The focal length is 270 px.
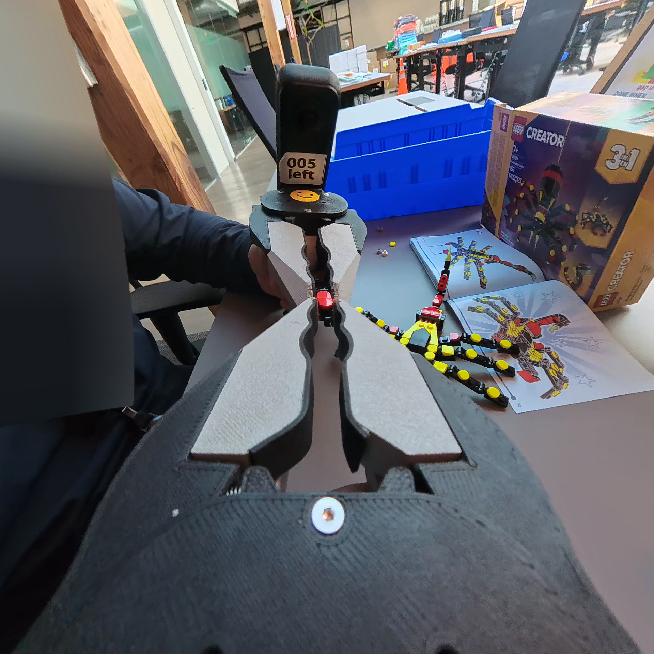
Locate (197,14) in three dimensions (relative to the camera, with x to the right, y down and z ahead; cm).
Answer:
(-203.1, -488.5, 428.9)

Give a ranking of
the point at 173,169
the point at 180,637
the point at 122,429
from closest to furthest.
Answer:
the point at 180,637
the point at 122,429
the point at 173,169

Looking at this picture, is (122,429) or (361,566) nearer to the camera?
(361,566)

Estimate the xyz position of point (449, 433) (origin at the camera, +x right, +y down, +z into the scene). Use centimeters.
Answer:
(3.1, 2.7, 6.9)

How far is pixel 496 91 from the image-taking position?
4.479 ft

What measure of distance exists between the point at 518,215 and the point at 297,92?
0.846 feet

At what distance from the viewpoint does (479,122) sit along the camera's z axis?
50.4cm

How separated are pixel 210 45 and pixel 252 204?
3.741m

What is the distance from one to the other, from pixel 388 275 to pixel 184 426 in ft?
1.044

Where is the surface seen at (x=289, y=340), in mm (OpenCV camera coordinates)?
(-14, 5, 102)

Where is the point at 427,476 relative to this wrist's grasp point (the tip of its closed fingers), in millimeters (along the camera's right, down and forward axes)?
(22, 47, -93)

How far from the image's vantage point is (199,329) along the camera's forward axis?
1.586m

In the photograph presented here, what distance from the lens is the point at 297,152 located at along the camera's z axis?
0.222m

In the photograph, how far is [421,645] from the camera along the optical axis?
0.121 ft

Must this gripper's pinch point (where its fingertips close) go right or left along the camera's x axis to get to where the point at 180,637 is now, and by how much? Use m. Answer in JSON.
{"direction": "left", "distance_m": 0.020}

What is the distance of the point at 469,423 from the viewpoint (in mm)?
72

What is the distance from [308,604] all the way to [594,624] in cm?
4.3

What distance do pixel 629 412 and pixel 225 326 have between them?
372mm

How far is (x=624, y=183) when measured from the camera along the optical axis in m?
0.183

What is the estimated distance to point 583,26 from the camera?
11.141ft

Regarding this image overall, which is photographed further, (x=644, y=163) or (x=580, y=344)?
(x=580, y=344)

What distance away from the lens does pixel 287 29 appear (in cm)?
444.5

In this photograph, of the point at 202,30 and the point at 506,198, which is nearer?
the point at 506,198

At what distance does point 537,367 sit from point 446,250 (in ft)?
0.603

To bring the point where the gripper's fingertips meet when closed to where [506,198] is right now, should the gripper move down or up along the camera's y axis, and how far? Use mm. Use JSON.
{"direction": "up", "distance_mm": 133}

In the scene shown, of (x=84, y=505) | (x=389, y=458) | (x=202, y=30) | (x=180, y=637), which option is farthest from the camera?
(x=202, y=30)

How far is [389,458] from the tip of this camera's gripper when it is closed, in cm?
9.9
